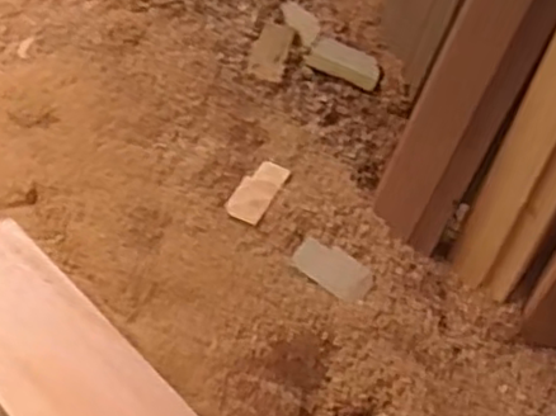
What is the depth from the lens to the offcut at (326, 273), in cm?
104.3
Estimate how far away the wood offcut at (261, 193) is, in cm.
107.7
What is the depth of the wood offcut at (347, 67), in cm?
117.6
